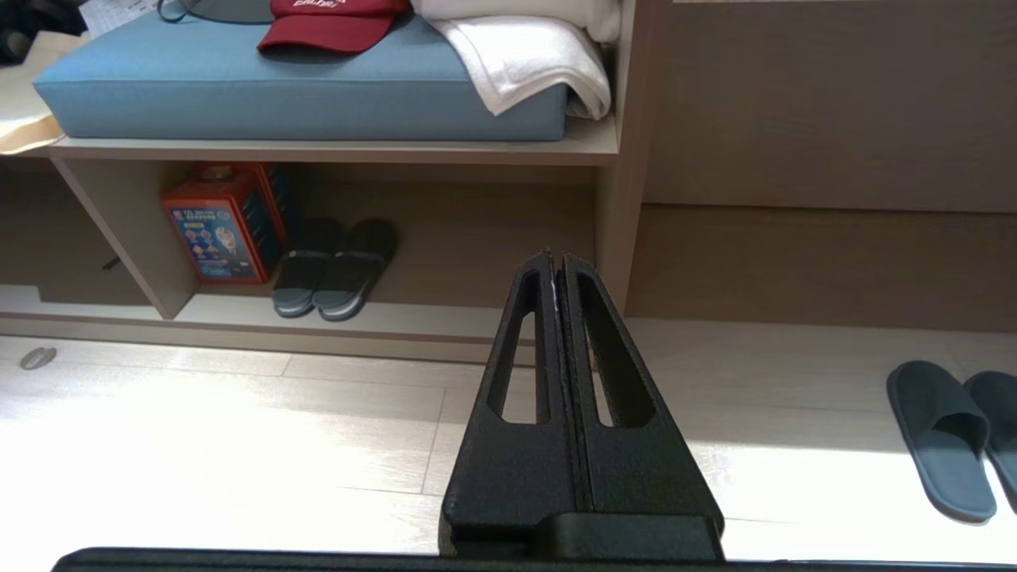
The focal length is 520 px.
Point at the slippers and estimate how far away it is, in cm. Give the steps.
Location: (945, 432)
Edge pixels: (917, 360), (982, 522)
Size in pixels = √((982 − 917)² + (522 − 360)²) = 175 px
Actual size ≈ 26.2 cm
Depth = focal length × actual size / size in pixels = 520 × 26.2 / 175 = 77.9 cm
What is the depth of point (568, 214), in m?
1.158
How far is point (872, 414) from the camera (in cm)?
84.7
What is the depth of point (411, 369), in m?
0.952
